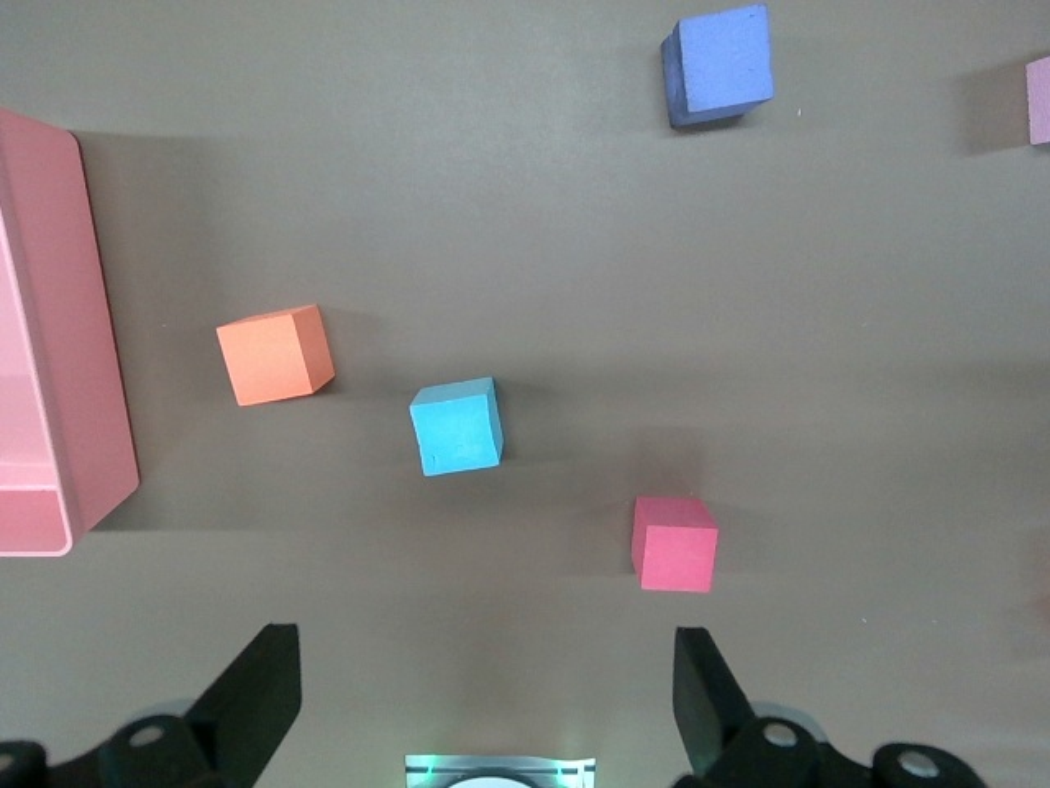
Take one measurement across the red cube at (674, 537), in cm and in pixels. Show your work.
True size ≈ 8.0 cm
Edge pixels: (672, 592), (676, 498)
Size in pixels = √((676 - 672)² + (592 - 498)²) = 94 px
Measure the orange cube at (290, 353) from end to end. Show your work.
True size ≈ 8.0 cm
Edge pixels: (226, 369), (328, 344)
Size in pixels = √((328 - 226)² + (369 - 344)²) = 105 px
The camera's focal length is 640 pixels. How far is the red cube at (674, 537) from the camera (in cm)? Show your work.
Distance from the camera = focal length · true size / size in pixels = 640 · 8.0 / 94 = 54.5 cm
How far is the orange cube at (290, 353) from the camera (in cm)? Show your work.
Distance from the camera = focal length · true size / size in pixels = 640 · 8.0 / 105 = 48.8 cm
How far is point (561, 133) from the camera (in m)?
0.490
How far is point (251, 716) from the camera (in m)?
0.124
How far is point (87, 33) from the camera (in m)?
0.473
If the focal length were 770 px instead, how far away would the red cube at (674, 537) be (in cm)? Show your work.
Distance from the camera = focal length · true size / size in pixels = 770 · 8.0 / 94 = 65.5 cm
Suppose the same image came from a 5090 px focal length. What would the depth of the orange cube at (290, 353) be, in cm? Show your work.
Distance from the camera = focal length · true size / size in pixels = 5090 · 8.0 / 105 = 387.8 cm
